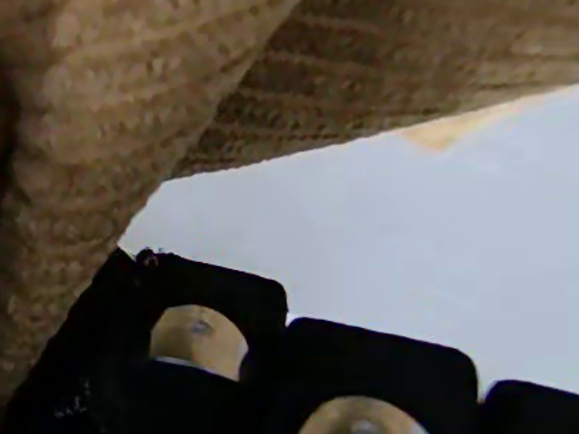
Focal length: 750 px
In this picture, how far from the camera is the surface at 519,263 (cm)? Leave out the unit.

34.6

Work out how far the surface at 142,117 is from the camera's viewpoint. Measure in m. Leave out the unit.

0.067

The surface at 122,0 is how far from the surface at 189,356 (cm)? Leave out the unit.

3.6

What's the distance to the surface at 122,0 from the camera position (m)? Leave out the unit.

0.062

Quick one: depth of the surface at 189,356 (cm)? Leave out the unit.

7.8

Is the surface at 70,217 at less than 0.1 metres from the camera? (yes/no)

yes

